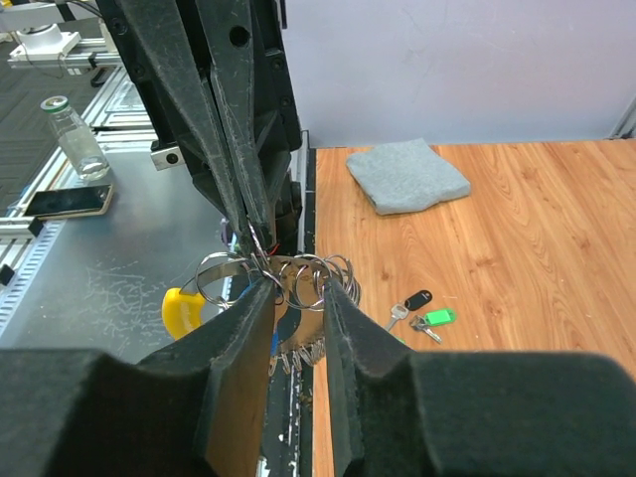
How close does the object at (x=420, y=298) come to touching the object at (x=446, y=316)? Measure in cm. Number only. 1.6
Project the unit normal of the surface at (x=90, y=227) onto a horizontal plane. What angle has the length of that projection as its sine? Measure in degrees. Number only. 0
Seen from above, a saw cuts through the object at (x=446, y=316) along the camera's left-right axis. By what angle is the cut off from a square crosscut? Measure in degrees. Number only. 82
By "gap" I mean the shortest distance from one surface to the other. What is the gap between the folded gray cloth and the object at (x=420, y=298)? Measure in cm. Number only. 16.4
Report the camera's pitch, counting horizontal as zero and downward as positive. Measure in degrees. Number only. 50
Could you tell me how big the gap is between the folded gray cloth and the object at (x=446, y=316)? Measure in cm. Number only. 20.1
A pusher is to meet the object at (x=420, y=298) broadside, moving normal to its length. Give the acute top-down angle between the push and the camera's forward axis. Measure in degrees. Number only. 33
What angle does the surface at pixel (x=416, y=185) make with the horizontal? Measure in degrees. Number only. 5
